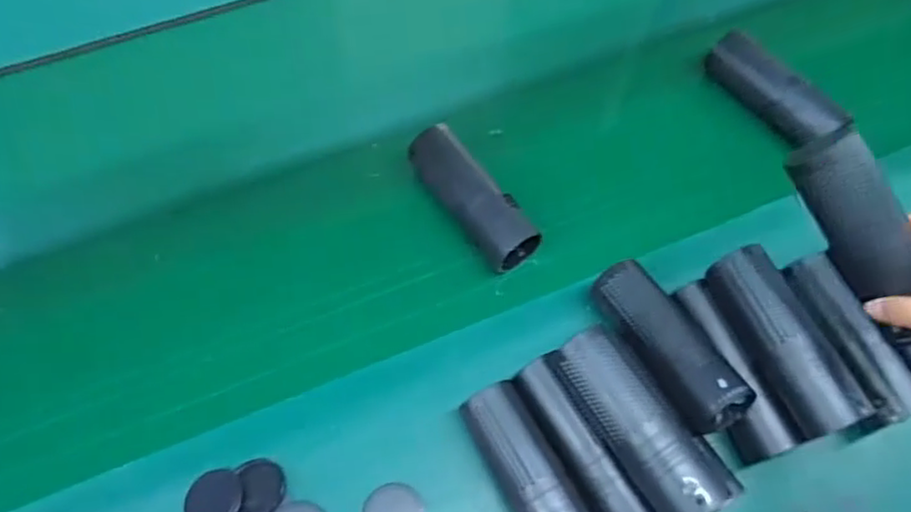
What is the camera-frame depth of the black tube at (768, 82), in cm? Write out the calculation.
Opposite edges: (716, 43), (829, 138)
Physical size across the line of sight ≈ 15.9 cm
Apparent size = sqrt((829 - 716)^2 + (138 - 43)^2) = 148 px
Focal length ≈ 670 px
Depth = focal length * physical size / apparent size = 670 * 15.9 / 148 = 72.0 cm
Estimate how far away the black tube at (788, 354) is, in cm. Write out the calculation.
Opposite edges: (723, 257), (844, 431)
Physical size across the line of sight ≈ 17.6 cm
Apparent size = sqrt((844 - 723)^2 + (431 - 257)^2) = 212 px
Depth = focal length * physical size / apparent size = 670 * 17.6 / 212 = 55.6 cm
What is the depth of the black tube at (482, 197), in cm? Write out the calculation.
Opposite edges: (419, 134), (524, 260)
Physical size across the line of sight ≈ 16.4 cm
Apparent size = sqrt((524 - 419)^2 + (260 - 134)^2) = 164 px
Depth = focal length * physical size / apparent size = 670 * 16.4 / 164 = 67.0 cm
